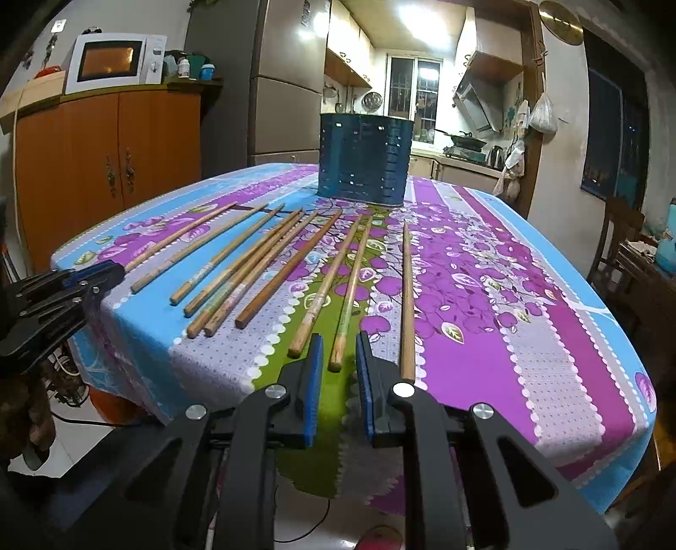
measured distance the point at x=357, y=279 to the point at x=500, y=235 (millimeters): 275
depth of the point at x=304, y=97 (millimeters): 1078
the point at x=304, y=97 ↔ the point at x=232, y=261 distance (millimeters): 1262
